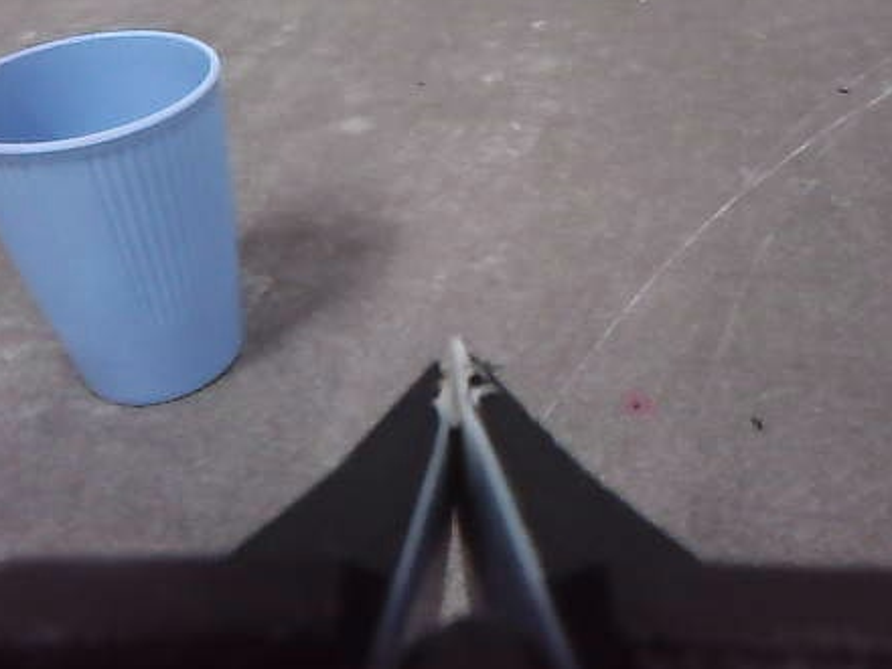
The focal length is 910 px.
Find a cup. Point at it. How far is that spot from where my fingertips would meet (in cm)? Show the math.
Where the fingertips would meet: pixel (457, 384), depth ~ 13.4 cm
Cup: pixel (142, 280), depth ~ 27.9 cm
Ahead = object depth - fingertip depth = 27.9 - 13.4 = 14.5 cm
Right of the fingertips ~ -9.6 cm
Down from the fingertips ~ -0.4 cm
Straight-line distance = sqrt(ahead**2 + right**2 + down**2) = sqrt(14.5**2 + (-9.6)**2 + (-0.4)**2) = 17.4 cm
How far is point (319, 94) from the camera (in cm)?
51.5
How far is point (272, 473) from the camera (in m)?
0.281
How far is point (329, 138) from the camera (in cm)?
46.8
